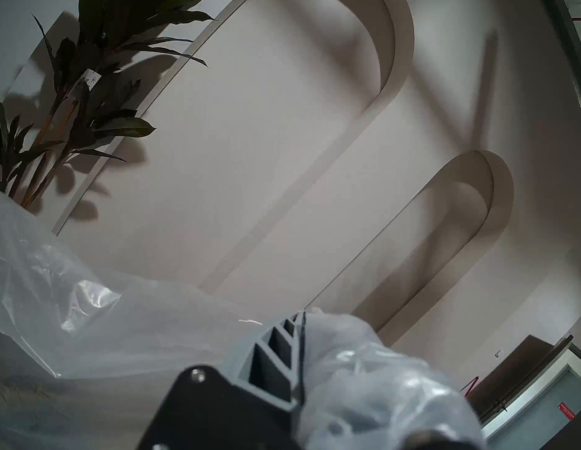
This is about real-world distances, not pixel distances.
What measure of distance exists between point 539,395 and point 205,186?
20.250 ft

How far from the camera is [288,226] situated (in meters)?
1.536

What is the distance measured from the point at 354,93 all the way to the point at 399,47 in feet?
1.060

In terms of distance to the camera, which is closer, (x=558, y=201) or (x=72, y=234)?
(x=72, y=234)

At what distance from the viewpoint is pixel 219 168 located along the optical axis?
1.533 metres

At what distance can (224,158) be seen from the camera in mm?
1520

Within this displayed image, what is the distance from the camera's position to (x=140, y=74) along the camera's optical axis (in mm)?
1132

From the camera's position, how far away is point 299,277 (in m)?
1.669

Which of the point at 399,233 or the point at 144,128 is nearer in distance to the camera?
the point at 144,128

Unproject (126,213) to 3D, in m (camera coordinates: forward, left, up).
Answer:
(1.523, 0.843, 0.063)

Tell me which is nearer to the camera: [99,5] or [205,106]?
[99,5]

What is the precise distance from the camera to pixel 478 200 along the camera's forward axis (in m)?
1.966

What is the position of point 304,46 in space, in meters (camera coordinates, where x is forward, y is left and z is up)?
(1.397, -0.061, 0.865)

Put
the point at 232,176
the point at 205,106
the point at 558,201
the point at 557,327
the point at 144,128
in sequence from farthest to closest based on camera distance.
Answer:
the point at 557,327 → the point at 558,201 → the point at 232,176 → the point at 205,106 → the point at 144,128

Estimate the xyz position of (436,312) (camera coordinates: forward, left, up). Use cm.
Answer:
(201.2, -103.6, -62.4)

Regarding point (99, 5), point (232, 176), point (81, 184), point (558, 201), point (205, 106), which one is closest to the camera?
point (99, 5)

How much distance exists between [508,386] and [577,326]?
1215 mm

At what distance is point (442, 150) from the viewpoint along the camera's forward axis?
1.549m

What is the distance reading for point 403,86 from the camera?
1.377 m

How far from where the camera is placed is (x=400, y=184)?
1.570 m

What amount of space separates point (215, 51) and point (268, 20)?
0.283 meters

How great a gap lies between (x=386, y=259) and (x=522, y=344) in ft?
7.831

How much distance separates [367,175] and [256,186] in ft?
1.918
